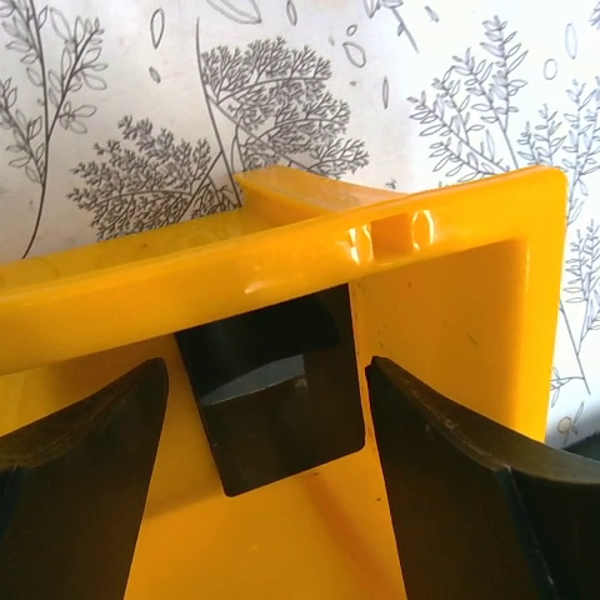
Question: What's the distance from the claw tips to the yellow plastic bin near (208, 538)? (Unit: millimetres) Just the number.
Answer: 59

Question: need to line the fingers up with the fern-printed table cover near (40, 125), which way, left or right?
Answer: left

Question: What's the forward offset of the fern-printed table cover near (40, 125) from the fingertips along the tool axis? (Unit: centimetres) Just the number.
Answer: 3.3

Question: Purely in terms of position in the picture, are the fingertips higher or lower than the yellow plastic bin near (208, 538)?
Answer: higher

